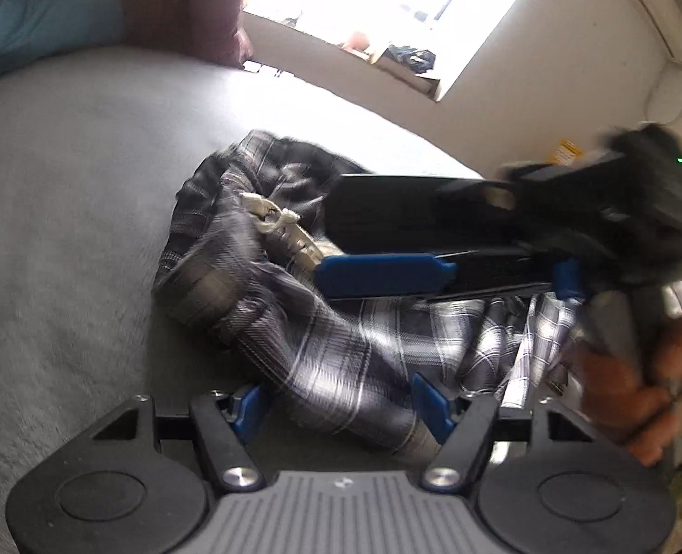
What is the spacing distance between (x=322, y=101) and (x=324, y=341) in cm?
75.2

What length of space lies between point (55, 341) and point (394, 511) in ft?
0.56

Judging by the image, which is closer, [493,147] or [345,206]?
[345,206]

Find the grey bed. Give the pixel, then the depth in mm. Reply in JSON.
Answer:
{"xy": [64, 222], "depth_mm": 166}

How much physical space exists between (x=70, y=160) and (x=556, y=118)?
1997 mm

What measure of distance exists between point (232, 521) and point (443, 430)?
7.0 centimetres

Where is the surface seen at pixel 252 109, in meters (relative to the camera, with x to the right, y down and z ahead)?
(-0.137, -0.265, 0.474)

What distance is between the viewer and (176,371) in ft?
0.51

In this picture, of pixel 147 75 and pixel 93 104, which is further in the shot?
pixel 147 75

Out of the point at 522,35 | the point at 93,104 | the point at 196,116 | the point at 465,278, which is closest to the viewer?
the point at 465,278

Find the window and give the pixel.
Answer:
(385, 11)

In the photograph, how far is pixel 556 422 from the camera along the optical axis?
0.240ft

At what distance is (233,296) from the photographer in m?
0.15

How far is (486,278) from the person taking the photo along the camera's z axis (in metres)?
0.11

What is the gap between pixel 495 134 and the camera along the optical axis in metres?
1.52

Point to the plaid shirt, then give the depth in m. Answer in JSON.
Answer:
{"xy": [321, 350], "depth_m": 0.156}

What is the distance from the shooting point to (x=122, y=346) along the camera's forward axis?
5.77 inches

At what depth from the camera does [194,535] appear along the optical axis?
40 millimetres

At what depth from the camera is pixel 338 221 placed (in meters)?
0.12

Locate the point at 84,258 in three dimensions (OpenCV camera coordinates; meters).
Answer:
(-0.157, -0.014, 0.165)
